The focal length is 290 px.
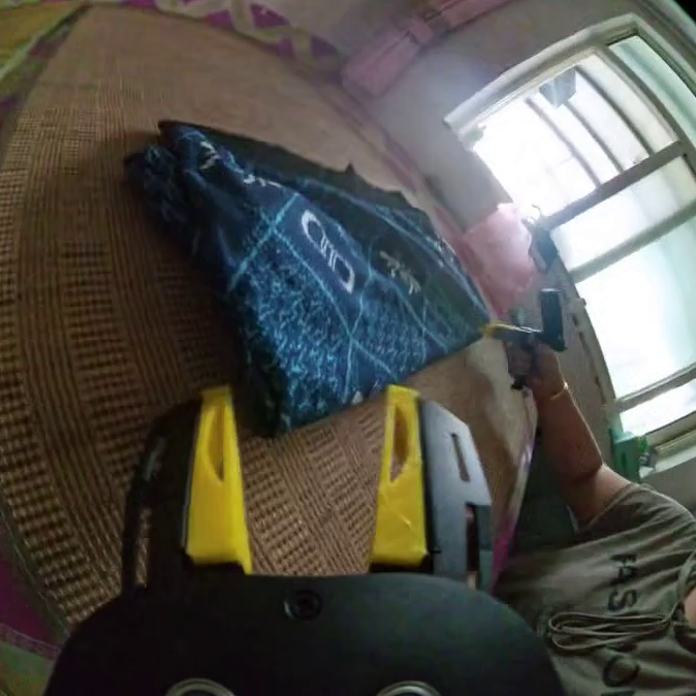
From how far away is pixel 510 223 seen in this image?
1101mm

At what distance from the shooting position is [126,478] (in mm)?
103

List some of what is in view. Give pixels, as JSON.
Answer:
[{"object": "window", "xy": [639, 248]}]

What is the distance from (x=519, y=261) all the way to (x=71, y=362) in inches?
57.18

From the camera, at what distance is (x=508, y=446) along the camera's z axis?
20.48 inches

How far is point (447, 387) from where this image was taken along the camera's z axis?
0.393 meters

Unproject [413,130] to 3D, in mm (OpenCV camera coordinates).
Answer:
(454, -1420, 1611)

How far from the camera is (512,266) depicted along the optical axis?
118.2 centimetres

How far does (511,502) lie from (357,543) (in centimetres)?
40.5

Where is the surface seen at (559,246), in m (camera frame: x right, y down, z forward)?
(1.319, -0.660, 1.517)

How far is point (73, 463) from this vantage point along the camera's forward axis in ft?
0.289

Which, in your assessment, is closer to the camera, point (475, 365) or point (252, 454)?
point (252, 454)

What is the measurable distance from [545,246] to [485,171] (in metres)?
0.567

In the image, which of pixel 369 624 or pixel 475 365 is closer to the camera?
pixel 369 624

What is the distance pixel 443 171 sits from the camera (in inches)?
63.61

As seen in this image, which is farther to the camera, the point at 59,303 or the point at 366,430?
the point at 366,430

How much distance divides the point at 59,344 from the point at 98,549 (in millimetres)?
104

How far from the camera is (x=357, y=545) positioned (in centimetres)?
18.1
